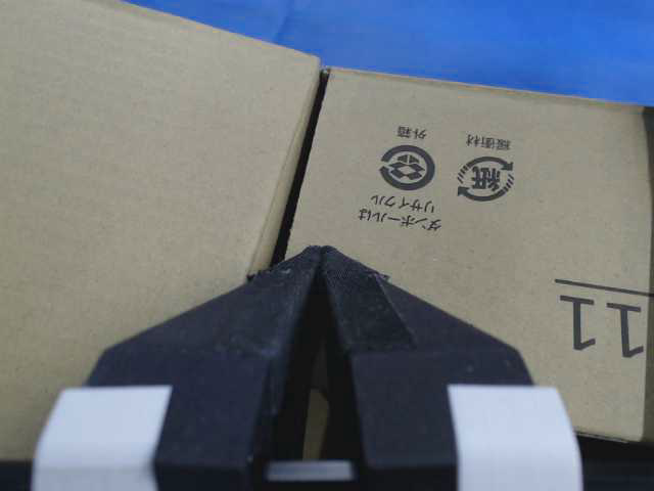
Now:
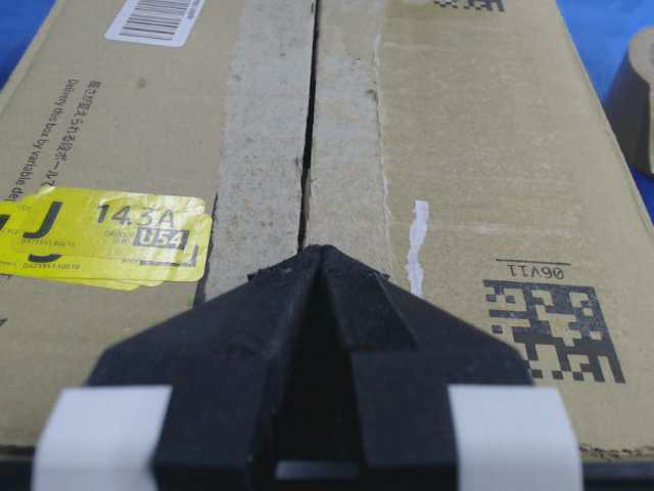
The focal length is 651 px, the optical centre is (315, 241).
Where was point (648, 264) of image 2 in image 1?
out of view
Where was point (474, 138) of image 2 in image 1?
out of view
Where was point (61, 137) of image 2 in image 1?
out of view
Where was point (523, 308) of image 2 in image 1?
out of view
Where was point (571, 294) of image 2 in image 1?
out of view
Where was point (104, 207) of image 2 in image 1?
out of view
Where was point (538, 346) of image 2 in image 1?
out of view
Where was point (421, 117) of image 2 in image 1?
out of view
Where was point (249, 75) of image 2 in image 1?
out of view
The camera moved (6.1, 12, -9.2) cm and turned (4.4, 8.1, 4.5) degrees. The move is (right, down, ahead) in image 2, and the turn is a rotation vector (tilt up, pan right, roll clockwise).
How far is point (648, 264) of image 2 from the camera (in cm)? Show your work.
Same point in image 1: out of view, so can't triangulate
Depth ≈ 16.8 cm
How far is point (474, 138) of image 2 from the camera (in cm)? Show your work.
Same point in image 1: out of view, so can't triangulate
Depth ≈ 18.4 cm
